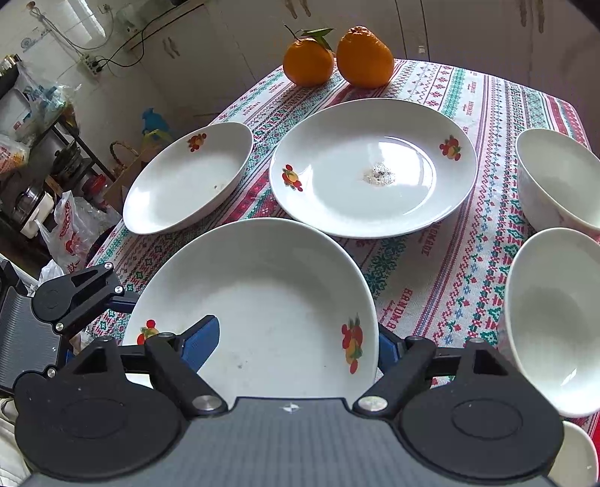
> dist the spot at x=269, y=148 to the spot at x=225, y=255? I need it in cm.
18.4 cm
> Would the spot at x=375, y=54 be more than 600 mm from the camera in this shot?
No
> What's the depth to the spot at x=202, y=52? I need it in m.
1.163 m
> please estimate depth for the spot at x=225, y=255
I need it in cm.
18.1 cm
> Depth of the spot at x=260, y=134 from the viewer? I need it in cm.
34.9 cm
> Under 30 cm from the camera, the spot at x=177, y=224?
Yes
